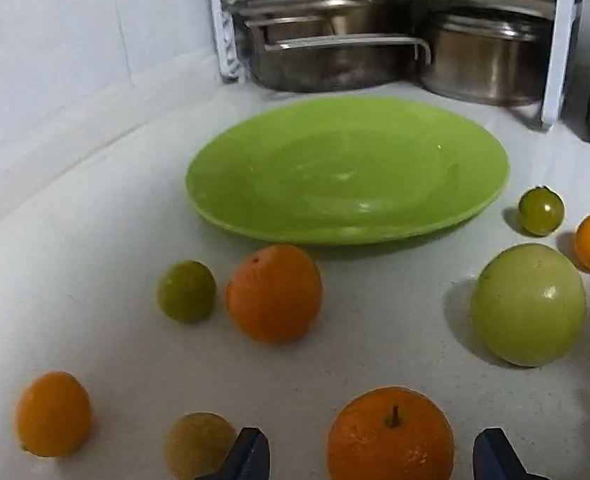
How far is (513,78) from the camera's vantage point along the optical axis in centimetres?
38.5

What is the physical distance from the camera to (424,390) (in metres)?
0.157

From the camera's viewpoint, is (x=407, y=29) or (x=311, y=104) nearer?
(x=311, y=104)

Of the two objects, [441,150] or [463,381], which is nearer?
[463,381]

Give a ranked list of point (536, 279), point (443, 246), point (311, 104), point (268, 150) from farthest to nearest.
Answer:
1. point (311, 104)
2. point (268, 150)
3. point (443, 246)
4. point (536, 279)

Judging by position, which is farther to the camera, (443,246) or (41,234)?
(41,234)

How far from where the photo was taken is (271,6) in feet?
1.348

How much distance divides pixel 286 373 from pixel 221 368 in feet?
0.098

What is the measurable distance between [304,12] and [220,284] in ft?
1.027

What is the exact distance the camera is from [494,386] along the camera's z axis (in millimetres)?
152

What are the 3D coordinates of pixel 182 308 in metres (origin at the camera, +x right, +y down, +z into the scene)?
(-0.053, 0.030, 0.197)

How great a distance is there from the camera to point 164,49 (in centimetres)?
47.8

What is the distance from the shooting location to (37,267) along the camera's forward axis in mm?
278

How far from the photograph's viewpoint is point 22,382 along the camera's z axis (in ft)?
0.631

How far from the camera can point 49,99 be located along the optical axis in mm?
384

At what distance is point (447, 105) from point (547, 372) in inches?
12.86

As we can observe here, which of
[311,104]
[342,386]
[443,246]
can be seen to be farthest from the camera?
[311,104]

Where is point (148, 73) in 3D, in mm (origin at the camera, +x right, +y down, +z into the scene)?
(-178, -202, 471)

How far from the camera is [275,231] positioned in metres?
0.225

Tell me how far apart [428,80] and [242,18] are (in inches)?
9.42

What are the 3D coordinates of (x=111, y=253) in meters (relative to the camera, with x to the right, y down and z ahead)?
(-0.122, 0.004, 0.270)

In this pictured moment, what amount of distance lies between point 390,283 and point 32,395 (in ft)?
0.571

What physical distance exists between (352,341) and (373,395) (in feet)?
0.193
